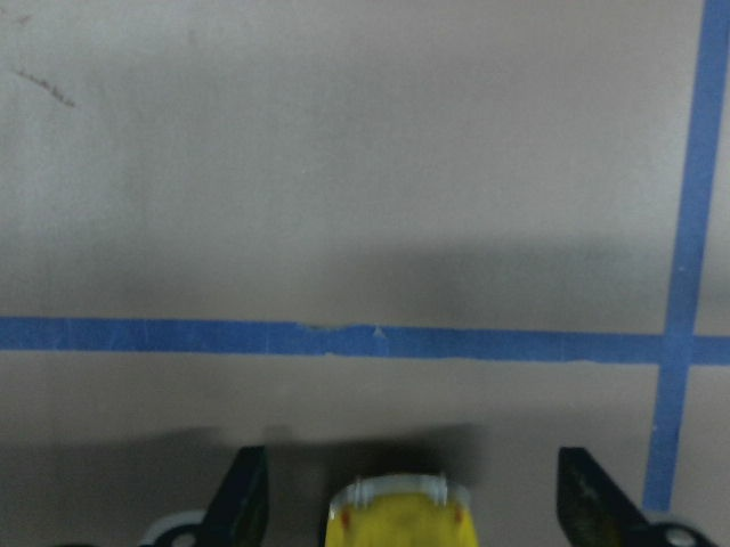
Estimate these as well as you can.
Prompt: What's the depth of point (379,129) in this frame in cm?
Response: 15.4

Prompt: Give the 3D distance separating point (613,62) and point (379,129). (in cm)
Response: 7.2

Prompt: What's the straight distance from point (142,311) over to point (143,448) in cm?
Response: 4.3

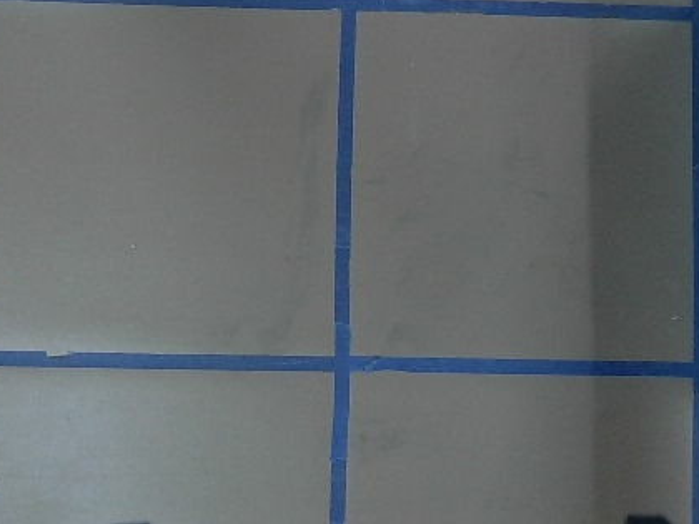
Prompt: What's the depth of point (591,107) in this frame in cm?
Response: 52.1

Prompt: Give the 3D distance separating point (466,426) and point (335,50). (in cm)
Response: 26.2

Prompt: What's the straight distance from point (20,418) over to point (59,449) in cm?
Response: 3.2

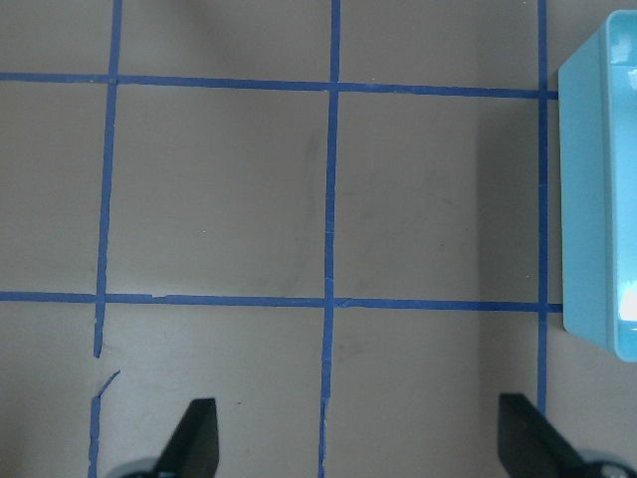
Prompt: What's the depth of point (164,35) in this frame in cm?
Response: 51.1

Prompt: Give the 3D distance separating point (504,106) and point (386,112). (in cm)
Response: 13.3

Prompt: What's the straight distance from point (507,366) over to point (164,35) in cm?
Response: 52.5

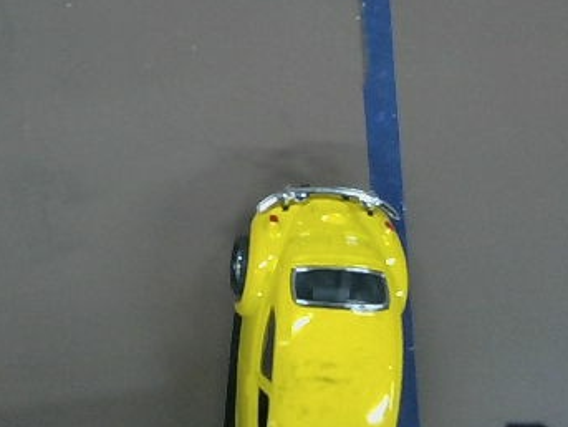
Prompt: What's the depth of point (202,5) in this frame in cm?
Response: 21.5

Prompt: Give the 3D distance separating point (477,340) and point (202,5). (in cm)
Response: 13.3

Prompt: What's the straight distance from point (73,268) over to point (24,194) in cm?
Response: 2.6

